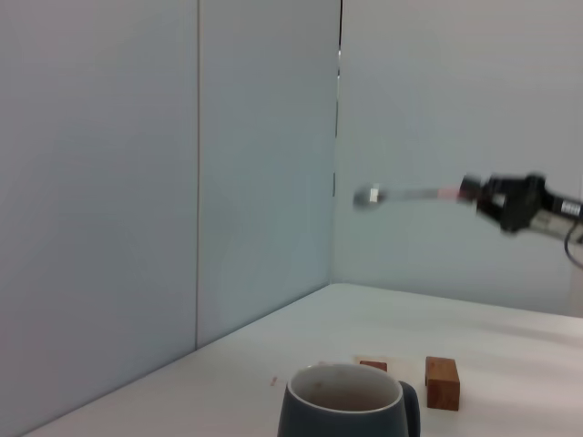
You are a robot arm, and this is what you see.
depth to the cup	16 inches.
